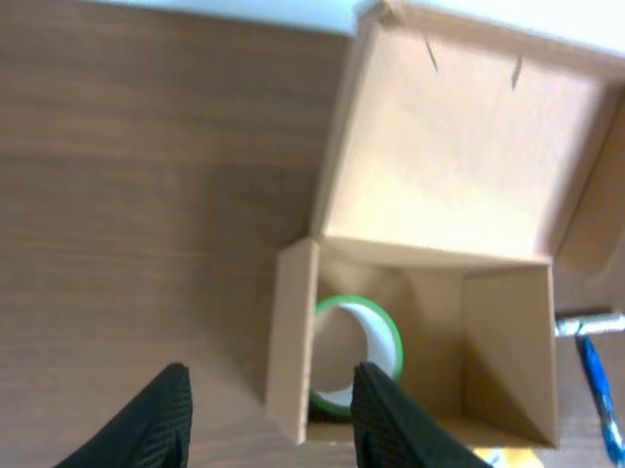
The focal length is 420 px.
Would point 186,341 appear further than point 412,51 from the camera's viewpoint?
Yes

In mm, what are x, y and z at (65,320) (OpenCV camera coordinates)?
(-195, 69, 317)

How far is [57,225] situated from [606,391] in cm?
53.7

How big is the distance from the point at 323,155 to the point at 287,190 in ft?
0.169

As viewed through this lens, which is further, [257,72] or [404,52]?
[257,72]

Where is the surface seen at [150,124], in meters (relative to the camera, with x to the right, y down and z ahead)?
(-0.144, -0.098, 0.364)

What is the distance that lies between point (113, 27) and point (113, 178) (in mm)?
143

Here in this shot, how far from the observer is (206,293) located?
35.3cm

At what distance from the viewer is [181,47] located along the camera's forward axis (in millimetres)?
385

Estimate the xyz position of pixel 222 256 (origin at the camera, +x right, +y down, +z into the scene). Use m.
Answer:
(-0.079, 0.020, 0.362)

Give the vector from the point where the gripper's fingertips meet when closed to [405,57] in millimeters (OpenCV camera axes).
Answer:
(64, -139, 162)

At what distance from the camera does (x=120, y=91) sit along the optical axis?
1.184 feet

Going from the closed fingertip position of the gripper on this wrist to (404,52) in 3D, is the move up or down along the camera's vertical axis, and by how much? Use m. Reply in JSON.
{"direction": "up", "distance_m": 0.142}

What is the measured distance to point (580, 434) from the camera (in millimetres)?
434

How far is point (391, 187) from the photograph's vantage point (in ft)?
0.930

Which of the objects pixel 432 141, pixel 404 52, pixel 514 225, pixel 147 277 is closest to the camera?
pixel 404 52

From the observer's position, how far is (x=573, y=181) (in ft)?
1.030

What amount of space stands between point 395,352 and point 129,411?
29.6 centimetres

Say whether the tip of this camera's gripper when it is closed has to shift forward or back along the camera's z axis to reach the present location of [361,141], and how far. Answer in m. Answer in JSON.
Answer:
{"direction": "forward", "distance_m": 0.172}

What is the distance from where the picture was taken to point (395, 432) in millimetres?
66

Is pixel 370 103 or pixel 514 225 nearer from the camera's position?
pixel 370 103

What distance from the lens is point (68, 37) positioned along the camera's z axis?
0.356 metres

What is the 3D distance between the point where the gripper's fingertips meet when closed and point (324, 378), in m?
0.287

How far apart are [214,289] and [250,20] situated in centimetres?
26.5

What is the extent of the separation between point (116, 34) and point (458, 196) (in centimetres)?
32.7

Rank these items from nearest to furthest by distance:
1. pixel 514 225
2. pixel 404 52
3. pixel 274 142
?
pixel 404 52 < pixel 514 225 < pixel 274 142

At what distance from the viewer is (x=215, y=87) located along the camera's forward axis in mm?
387
